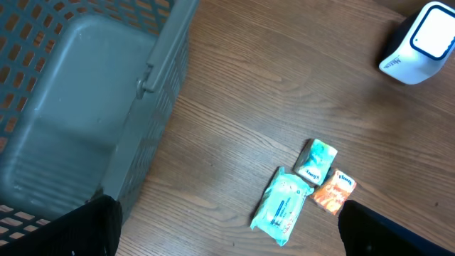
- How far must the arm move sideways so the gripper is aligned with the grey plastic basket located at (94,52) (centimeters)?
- Left: 25.0cm.
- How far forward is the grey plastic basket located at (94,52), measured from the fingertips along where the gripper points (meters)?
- Around 0.371m.
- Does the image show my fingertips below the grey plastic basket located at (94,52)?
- Yes.
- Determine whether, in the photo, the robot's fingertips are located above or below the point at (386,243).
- Above.
